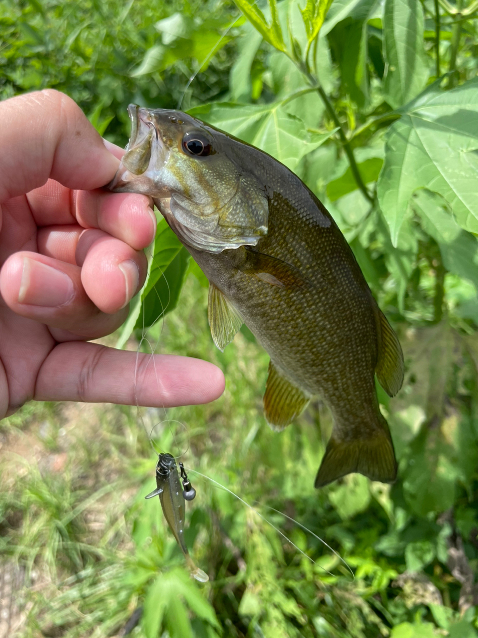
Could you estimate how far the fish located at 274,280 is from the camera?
22.1 cm
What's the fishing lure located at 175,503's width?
1.3 cm
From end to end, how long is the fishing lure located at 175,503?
4.9 cm
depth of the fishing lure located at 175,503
23.2 cm
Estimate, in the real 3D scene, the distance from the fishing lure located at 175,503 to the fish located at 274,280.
9.1 cm
